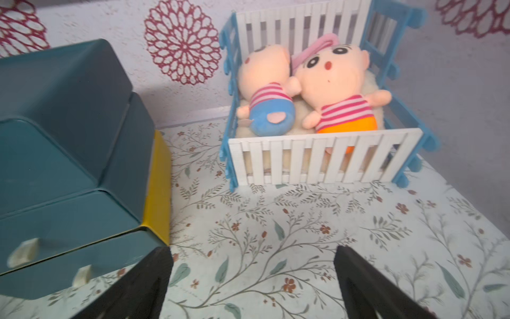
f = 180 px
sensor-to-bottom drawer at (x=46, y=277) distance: 22.6 centimeters
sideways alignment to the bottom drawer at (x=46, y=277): Left 26.3 centimeters
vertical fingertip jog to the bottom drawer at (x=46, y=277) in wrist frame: Down 14.2 centimeters
